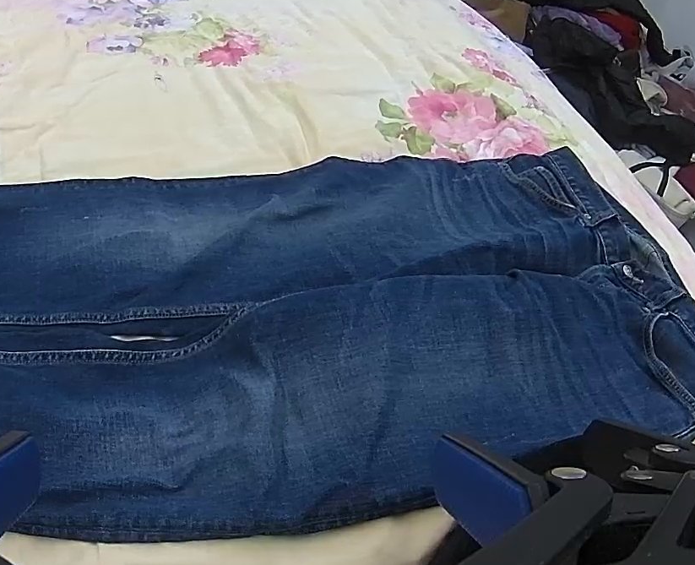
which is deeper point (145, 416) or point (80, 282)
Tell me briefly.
Looks like point (80, 282).
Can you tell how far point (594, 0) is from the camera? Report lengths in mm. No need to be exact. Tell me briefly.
Roughly 2618 mm.
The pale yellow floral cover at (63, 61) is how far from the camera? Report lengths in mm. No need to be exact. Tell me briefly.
752 mm.
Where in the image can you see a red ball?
I'd need a view that shows the red ball, and this one doesn't.
